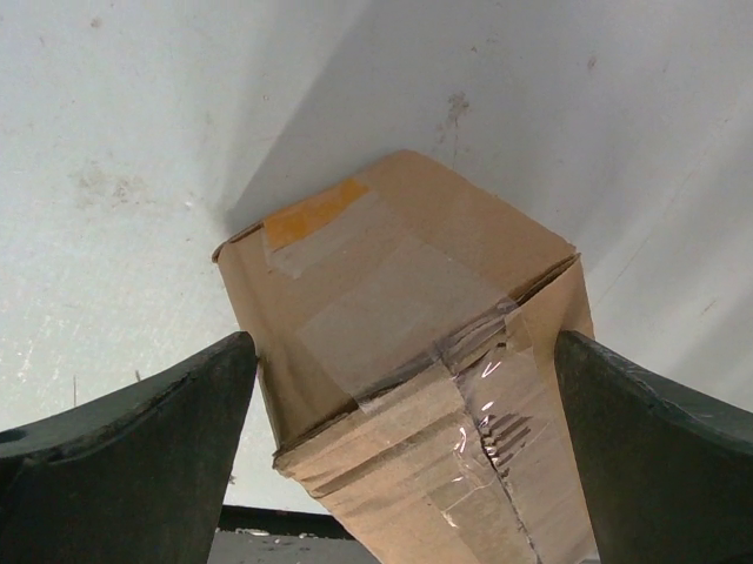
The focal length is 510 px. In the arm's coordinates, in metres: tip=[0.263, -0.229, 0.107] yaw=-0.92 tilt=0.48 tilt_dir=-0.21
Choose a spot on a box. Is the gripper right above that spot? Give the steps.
Box: at (406, 290)
Going straight down, the gripper lands at: (403, 343)
Error right in the image ~ 0.001 m
Error up in the image ~ 0.017 m
Image right, in the arm's axes = (cos(yaw), sin(yaw)) = (cos(-0.92), sin(-0.92)) = (0.606, -0.796)
Image up, in the arm's axes = (-sin(yaw), cos(yaw)) = (0.796, 0.606)
Move = error right * image right + error up * image up = 0.001 * (0.606, -0.796) + 0.017 * (0.796, 0.606) = (0.014, 0.010) m
New position = tip + move = (0.263, -0.229) + (0.014, 0.010) = (0.277, -0.219) m
Length of the move = sqrt(0.014**2 + 0.010**2) = 0.017 m
Lined up (within 0.02 m)? 0.017 < 0.02, so yes
